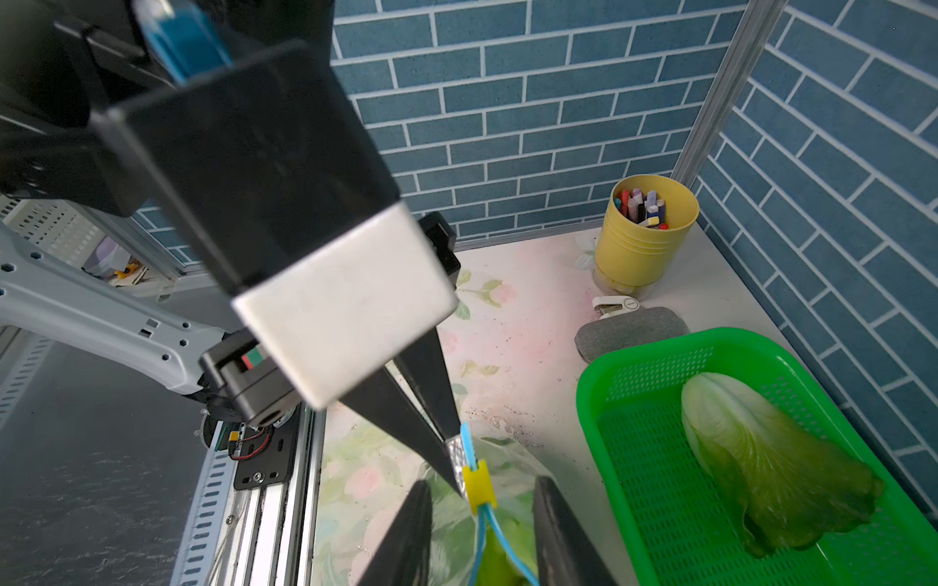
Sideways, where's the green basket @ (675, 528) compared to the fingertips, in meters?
Right 0.235 m

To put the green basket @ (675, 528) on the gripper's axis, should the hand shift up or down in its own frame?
Down

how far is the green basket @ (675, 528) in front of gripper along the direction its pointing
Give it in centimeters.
17.5 cm

